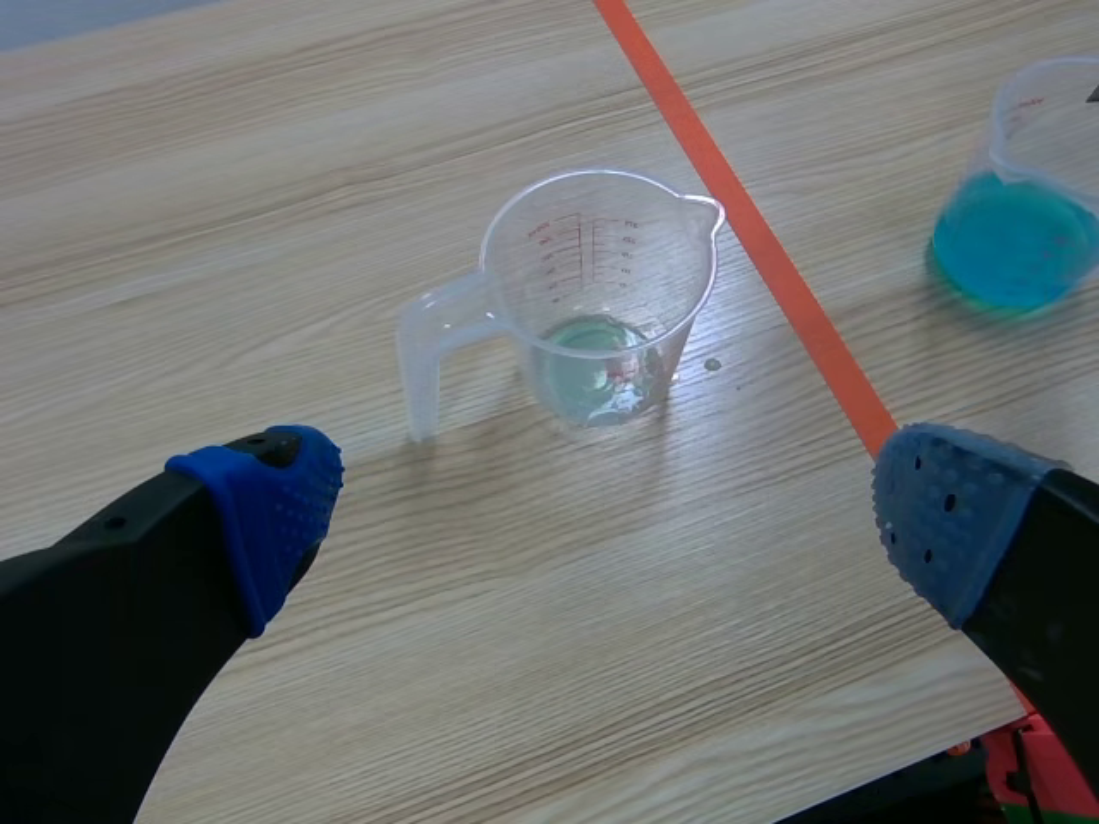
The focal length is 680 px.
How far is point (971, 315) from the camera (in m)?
0.35
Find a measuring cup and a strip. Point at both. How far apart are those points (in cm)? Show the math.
Measuring cup: pixel (593, 275), depth ≈ 33.4 cm
Strip: pixel (795, 299), depth ≈ 35.6 cm
Difference in the image plane ≈ 10.9 cm
Depth difference = 35.6 − 33.4 = 2.2 cm
Total distance = √(difference in the image plane² + depth difference²) = √(10.9² + 2.2²) = 11.1 cm
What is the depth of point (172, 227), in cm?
39.5
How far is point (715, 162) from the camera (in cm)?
39.9
